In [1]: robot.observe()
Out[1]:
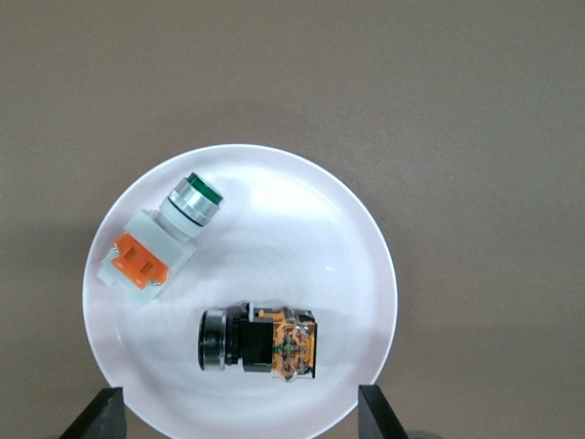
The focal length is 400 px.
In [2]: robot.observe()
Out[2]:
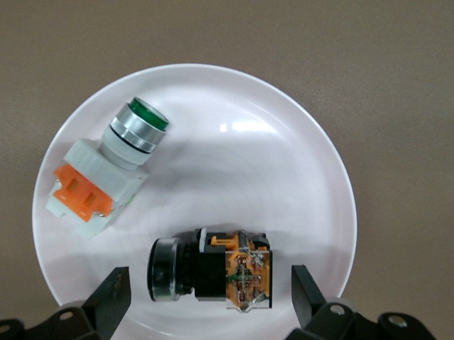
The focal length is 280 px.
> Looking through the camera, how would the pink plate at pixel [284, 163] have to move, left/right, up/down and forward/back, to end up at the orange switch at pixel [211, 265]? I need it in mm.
43mm to the left / 56mm down / 15mm back
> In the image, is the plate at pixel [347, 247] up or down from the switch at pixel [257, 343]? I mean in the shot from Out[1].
up
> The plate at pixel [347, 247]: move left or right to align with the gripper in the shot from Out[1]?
left
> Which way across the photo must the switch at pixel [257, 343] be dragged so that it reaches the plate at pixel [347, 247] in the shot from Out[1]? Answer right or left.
right
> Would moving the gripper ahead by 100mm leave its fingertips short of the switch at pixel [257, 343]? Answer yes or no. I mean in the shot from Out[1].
no
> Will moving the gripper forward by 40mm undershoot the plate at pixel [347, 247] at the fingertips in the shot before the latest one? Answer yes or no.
yes
